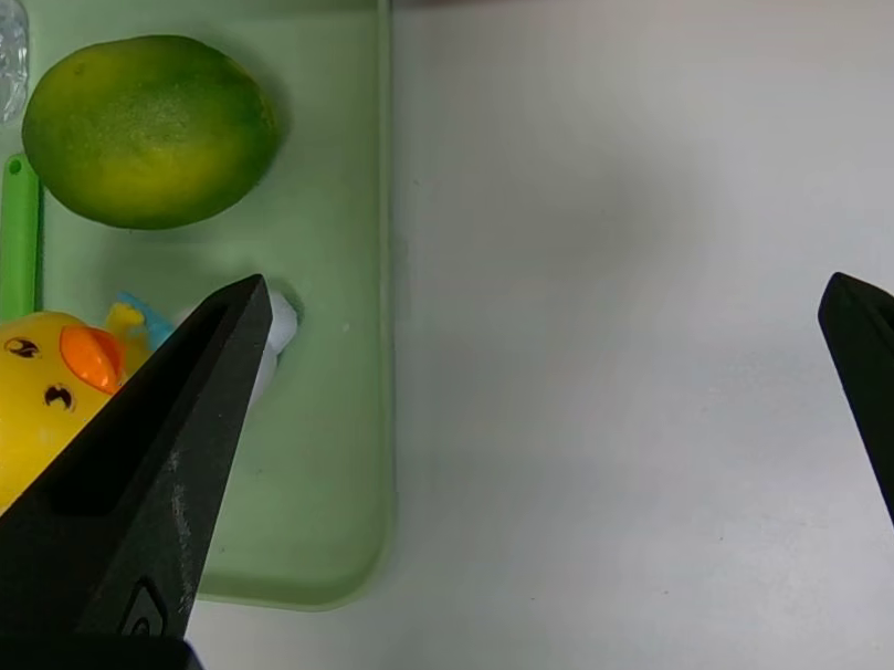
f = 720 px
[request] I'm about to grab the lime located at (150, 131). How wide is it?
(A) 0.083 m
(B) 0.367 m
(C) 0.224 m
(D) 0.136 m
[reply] A
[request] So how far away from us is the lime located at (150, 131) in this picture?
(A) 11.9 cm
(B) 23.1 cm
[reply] B
